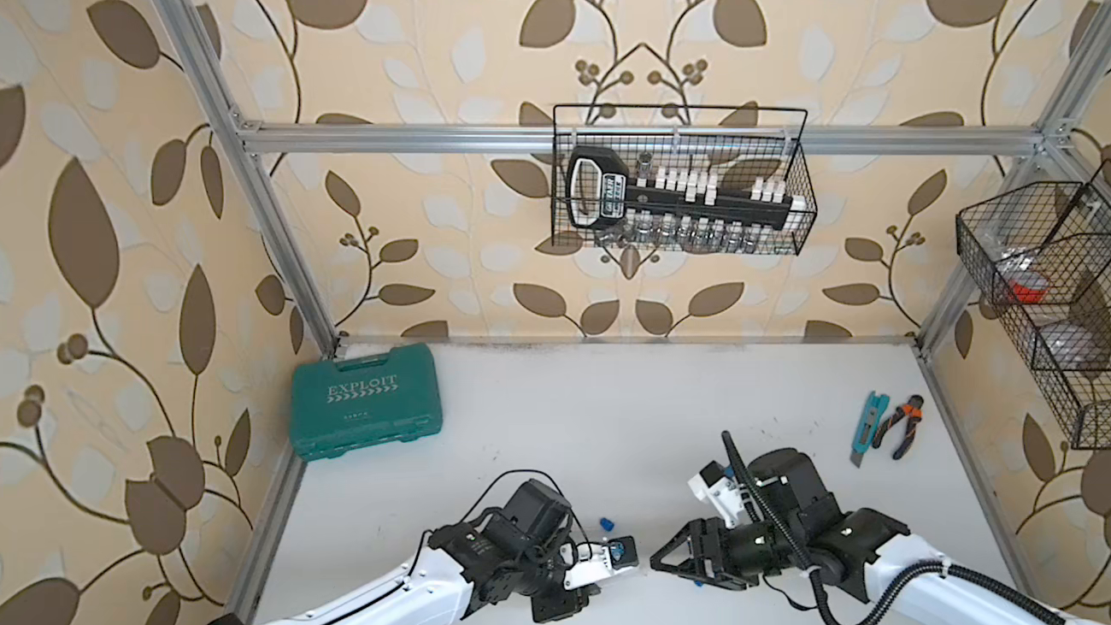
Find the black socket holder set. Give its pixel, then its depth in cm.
(600, 185), 85.1 cm
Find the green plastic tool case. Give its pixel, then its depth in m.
(347, 401), 1.074 m
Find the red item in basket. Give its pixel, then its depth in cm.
(1025, 286), 82.1 cm
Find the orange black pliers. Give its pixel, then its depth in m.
(911, 413), 1.099 m
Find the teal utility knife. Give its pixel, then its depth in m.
(867, 424), 1.093 m
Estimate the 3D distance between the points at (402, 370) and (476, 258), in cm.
24.0
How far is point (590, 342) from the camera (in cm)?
126.4
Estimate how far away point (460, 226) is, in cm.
106.8
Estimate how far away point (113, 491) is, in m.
0.725
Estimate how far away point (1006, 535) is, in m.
1.019
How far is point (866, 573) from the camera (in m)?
0.578
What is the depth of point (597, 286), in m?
1.169
